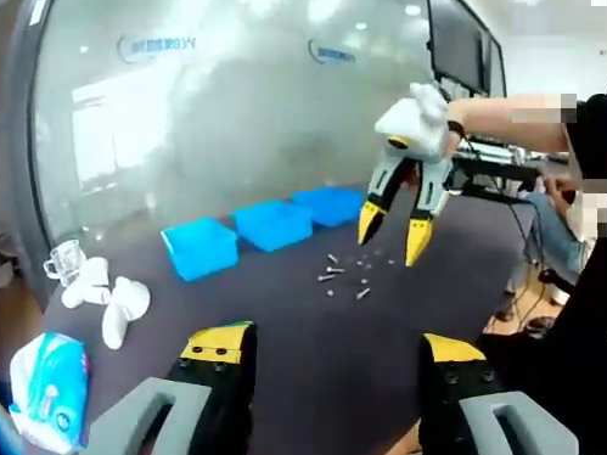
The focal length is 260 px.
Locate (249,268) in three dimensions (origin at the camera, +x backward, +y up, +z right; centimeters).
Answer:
(-43.0, -6.9, -9.2)

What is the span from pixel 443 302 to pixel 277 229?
1.017 ft

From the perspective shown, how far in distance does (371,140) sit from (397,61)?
0.472 m

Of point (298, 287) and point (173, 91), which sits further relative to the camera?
point (173, 91)

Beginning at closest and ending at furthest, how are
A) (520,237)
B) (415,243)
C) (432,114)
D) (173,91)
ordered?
(432,114)
(415,243)
(520,237)
(173,91)

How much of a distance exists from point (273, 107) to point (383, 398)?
2.652 ft

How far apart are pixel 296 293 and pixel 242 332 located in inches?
10.11

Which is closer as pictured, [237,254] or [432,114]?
[432,114]

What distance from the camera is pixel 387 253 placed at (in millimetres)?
429

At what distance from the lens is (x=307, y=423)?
0.166 meters

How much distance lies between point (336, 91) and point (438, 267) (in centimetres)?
79.0

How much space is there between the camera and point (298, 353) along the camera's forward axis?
0.804 feet

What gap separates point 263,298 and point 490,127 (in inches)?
15.42

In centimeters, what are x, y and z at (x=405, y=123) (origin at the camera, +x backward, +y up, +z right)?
(-23.6, 10.8, 10.3)

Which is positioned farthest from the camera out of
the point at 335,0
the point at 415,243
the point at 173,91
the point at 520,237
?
the point at 335,0

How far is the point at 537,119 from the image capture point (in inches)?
8.08

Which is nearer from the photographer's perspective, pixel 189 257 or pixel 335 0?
pixel 189 257

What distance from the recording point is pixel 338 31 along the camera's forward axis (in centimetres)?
80.2

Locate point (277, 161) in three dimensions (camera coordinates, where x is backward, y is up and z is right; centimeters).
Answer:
(-83.0, 21.7, -8.7)

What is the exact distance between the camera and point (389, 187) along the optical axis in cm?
31.7

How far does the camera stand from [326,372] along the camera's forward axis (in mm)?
217

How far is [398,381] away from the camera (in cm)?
19.2

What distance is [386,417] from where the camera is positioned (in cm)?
15.9
